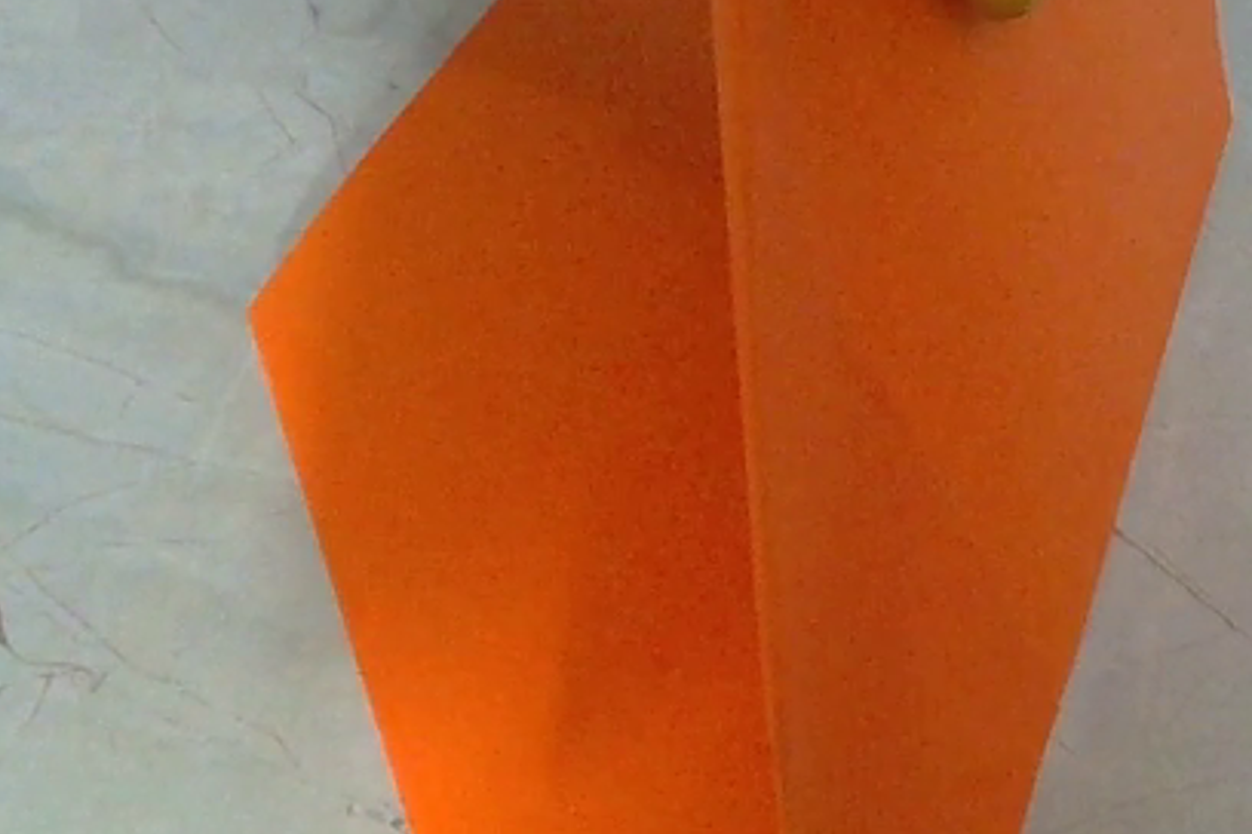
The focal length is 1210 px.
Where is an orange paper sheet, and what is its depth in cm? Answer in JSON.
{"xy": [713, 458], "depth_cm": 12.0}
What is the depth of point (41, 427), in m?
0.12
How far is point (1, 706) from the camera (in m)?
0.10
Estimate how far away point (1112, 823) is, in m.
0.12
